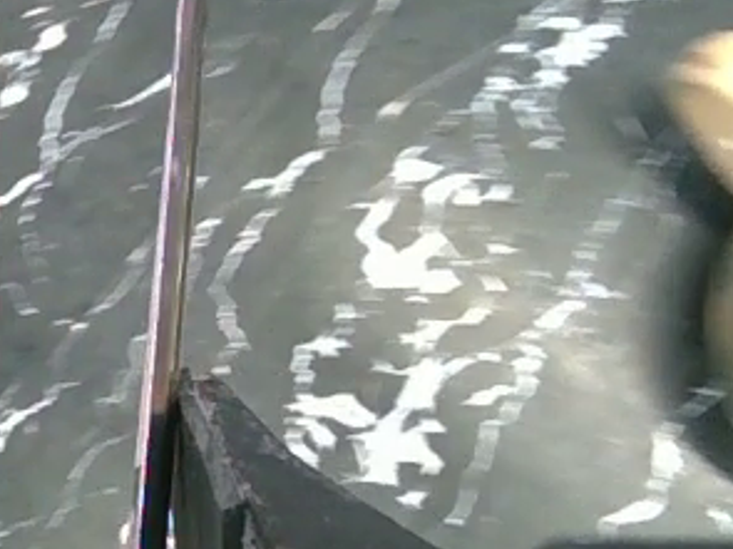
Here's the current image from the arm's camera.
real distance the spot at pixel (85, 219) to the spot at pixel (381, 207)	92 mm
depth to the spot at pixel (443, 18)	338 mm
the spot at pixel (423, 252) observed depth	333 mm
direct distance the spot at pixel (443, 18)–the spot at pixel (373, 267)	78 mm
